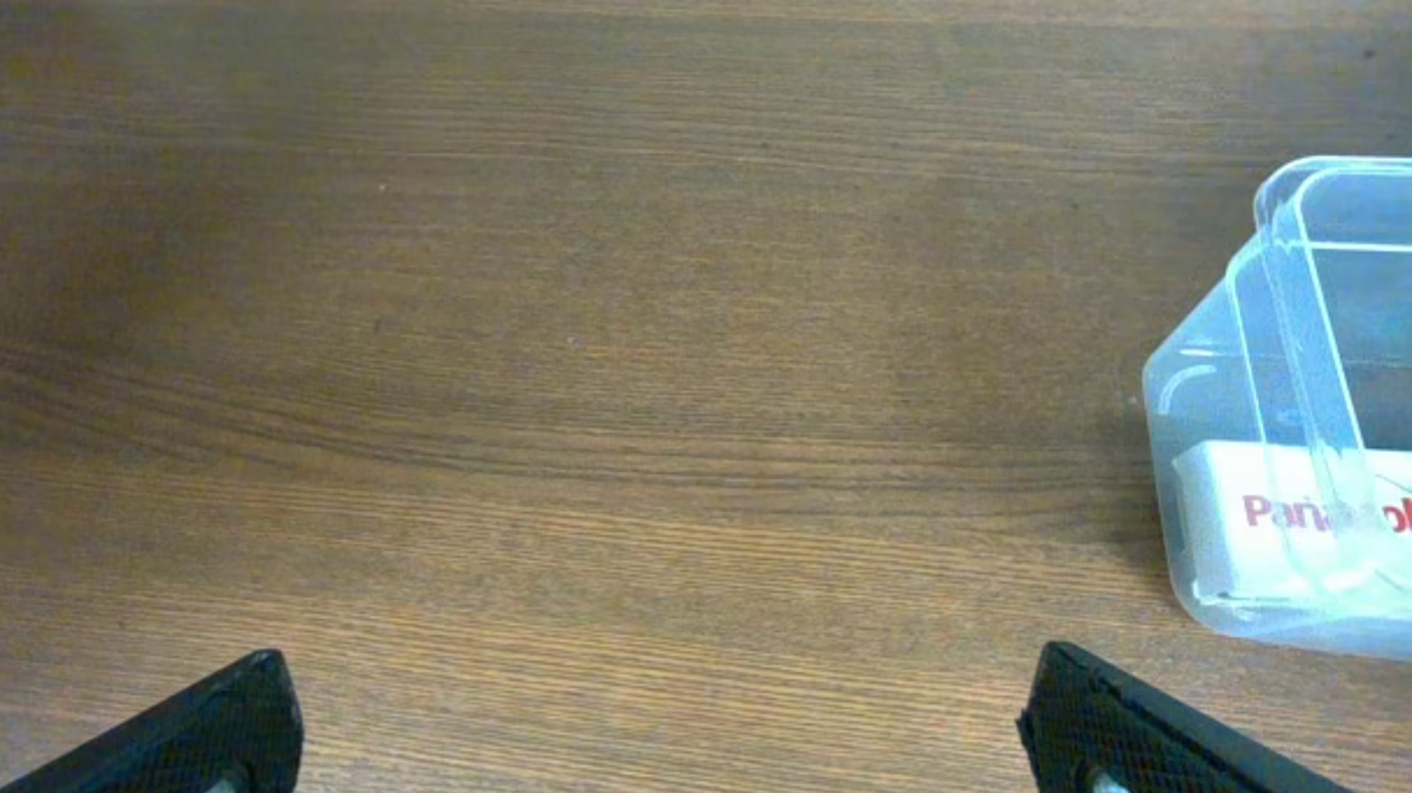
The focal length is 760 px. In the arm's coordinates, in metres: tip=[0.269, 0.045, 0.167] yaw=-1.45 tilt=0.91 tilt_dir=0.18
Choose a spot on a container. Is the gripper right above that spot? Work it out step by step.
Container: pixel (1310, 440)
Where the gripper would land: (702, 749)
Offset right in the picture ≈ 0.166 m
Offset up in the picture ≈ 0.073 m
Picture right, in the arm's axes = (cos(yaw), sin(yaw)) = (cos(-1.45), sin(-1.45)) = (0.121, -0.993)
Picture up, in the arm's axes = (-sin(yaw), cos(yaw)) = (0.993, 0.121)
Move = offset right × picture right + offset up × picture up = 0.166 × (0.121, -0.993) + 0.073 × (0.993, 0.121) = (0.093, -0.156) m
Target = tip + move = (0.269, 0.045) + (0.093, -0.156) = (0.362, -0.111) m
Length of the move = √(0.093² + (-0.156)²) = 0.182 m
Lined up (within 0.02 m)? 0.182 ≥ 0.02, so no
